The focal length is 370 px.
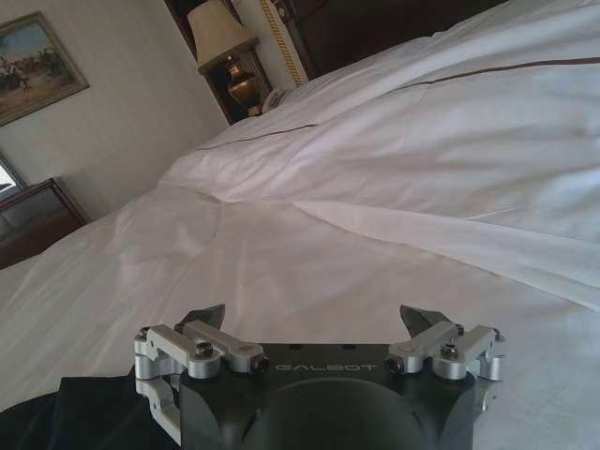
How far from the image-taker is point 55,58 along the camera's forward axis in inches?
115.12

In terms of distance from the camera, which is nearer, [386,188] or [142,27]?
[386,188]

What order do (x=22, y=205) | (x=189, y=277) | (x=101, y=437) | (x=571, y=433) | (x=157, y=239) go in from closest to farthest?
1. (x=571, y=433)
2. (x=101, y=437)
3. (x=189, y=277)
4. (x=157, y=239)
5. (x=22, y=205)

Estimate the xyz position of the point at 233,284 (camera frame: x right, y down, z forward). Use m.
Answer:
(-0.068, 0.062, 0.403)

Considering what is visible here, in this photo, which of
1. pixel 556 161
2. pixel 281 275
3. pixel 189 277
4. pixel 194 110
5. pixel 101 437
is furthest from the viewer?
pixel 194 110

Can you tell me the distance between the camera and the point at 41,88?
2.910 m

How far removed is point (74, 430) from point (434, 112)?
17.86 inches

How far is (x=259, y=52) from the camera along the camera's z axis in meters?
2.427

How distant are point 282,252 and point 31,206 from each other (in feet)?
9.423

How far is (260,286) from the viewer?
0.381 meters

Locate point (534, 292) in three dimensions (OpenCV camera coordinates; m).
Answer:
(0.151, 0.041, 0.230)

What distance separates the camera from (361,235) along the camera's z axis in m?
0.395

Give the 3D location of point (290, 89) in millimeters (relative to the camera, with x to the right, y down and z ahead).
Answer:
(-34, -824, 2182)

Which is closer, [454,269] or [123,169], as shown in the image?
[454,269]

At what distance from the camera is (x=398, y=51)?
1.358 meters

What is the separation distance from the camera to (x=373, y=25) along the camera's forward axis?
5.121ft

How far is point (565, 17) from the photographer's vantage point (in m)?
0.361

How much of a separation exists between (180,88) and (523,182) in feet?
11.761

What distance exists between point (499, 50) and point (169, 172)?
1.348 m

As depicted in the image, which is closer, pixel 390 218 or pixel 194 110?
pixel 390 218

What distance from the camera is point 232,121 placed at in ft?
11.551

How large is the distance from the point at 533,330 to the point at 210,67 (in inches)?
96.82

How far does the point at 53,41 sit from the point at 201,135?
4.379 ft
